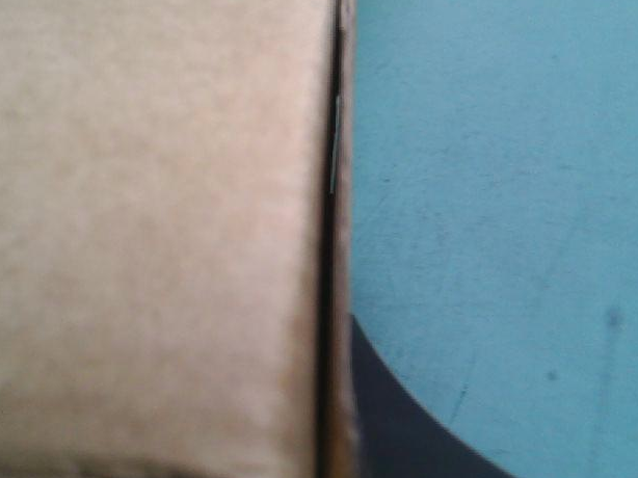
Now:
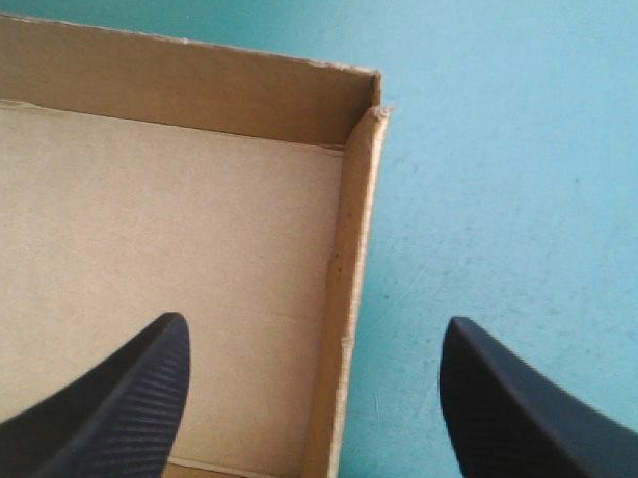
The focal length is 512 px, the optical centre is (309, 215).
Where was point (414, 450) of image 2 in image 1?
[443, 330]
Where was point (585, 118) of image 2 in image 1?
[545, 11]
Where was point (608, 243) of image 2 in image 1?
[599, 103]
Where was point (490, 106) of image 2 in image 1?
[456, 14]
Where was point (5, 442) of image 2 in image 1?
on the gripper
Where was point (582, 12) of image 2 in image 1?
out of view
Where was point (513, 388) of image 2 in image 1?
on the gripper
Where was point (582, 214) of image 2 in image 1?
[565, 83]
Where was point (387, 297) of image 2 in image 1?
[387, 180]
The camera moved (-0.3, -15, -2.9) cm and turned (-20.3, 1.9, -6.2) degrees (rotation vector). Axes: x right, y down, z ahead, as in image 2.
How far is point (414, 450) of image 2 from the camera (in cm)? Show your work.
Match in image 1: (443, 330)
Lens distortion: small
With the camera's turn undone = (443, 330) rotated by (20.3, -1.9, 6.2) degrees = (419, 159)
Shift in y = 159 - 450 = -291 px
Pixels from centre = 159 - 215 = -56 px
Depth = (focal length * move down - pixels from centre * move ahead) / shift = (512 * (-15) - (-56) * (-2.9)) / (-291) = (-7680 - 162.4) / (-291) = -7842.4 / (-291) = 26.9 cm
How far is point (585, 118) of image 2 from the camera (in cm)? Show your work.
Match in image 1: (545, 11)
Lens distortion: small
With the camera's turn undone = (545, 11) rotated by (20.3, -1.9, 6.2) degrees = (613, -203)
Shift in y = -203 - 118 = -321 px
Pixels from centre = -203 - 215 = -418 px
Depth = (focal length * move down - pixels from centre * move ahead) / shift = (512 * (-15) - (-418) * (-2.9)) / (-321) = (-7680 - 1212.2) / (-321) = -8892.2 / (-321) = 27.7 cm
